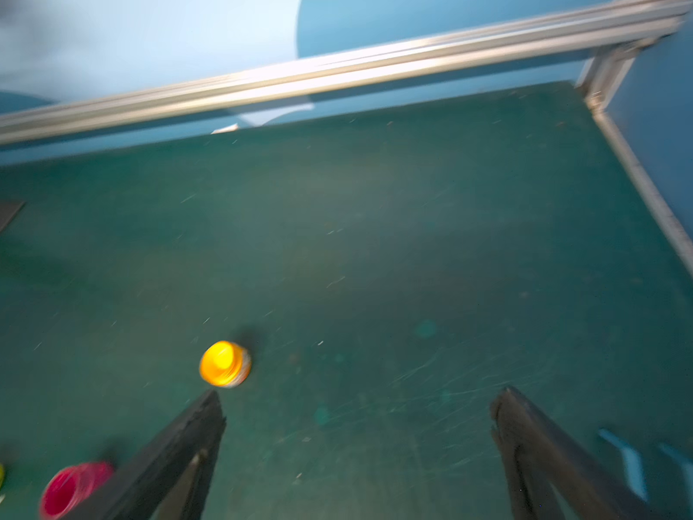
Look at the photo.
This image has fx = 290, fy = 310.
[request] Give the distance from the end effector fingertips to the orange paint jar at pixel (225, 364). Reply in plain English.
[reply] About 21.5cm.
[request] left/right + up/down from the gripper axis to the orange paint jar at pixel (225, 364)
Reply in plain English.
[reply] It's 11.9cm to the left and 12.3cm down.
